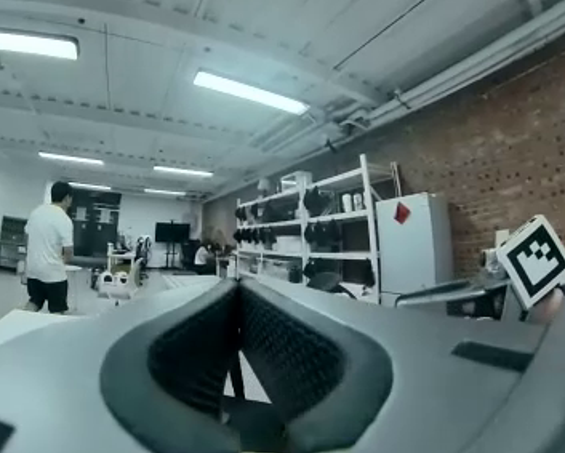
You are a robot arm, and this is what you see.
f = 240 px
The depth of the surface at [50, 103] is 1993 mm.
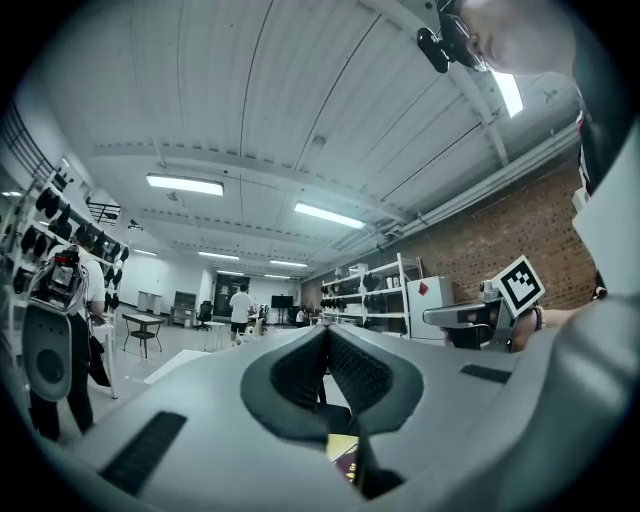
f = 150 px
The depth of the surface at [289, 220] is 3092 mm.
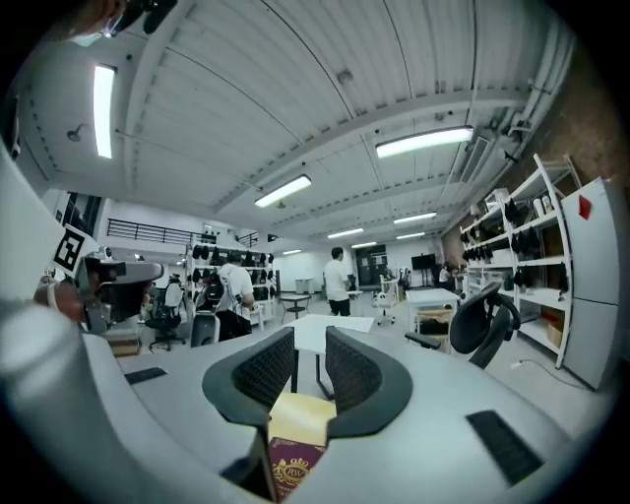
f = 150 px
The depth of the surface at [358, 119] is 1332 mm.
